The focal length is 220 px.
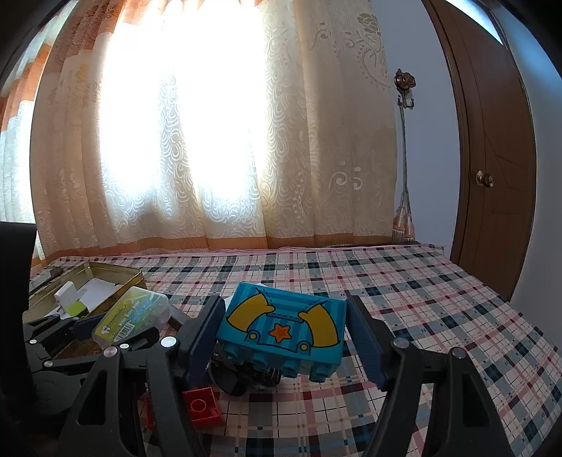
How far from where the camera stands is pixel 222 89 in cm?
36.2

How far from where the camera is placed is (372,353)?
0.238 ft

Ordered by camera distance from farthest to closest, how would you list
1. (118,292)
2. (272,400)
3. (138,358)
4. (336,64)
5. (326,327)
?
(336,64), (118,292), (272,400), (326,327), (138,358)

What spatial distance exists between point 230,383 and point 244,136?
0.423m

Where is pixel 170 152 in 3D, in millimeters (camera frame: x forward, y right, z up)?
(390, -244, 195)

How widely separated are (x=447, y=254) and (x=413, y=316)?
21.65 inches

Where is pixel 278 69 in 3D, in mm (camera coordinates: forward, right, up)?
(354, -11, 372)

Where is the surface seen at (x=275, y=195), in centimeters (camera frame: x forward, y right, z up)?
(46.0, -1.8, 10.0)

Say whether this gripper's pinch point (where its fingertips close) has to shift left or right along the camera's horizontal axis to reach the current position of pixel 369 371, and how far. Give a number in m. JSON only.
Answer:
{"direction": "right", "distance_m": 0.034}

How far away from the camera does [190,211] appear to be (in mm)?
454

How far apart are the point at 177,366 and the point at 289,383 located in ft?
0.482

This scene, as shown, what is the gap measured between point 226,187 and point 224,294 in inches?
9.11

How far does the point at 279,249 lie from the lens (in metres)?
0.485

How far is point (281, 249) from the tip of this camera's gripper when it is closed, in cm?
35.4

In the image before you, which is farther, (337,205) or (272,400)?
(337,205)

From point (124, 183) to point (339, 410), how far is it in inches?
23.71

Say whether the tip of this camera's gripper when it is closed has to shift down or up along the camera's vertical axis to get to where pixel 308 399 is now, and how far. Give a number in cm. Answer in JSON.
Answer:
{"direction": "down", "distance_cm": 10.2}

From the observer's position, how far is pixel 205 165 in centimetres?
42.2

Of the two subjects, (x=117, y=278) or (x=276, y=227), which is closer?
(x=117, y=278)

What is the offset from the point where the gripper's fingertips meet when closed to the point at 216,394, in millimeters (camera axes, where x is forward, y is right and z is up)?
(27, -63, -103)

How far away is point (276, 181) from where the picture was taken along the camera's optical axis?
449mm

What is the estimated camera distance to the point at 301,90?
36.5 centimetres

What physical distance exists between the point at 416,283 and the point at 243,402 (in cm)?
32.3

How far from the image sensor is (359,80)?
1.156 feet

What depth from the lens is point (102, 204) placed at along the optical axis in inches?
16.36

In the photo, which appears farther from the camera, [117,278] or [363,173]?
[363,173]

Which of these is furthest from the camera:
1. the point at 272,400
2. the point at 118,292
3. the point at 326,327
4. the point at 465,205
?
the point at 465,205
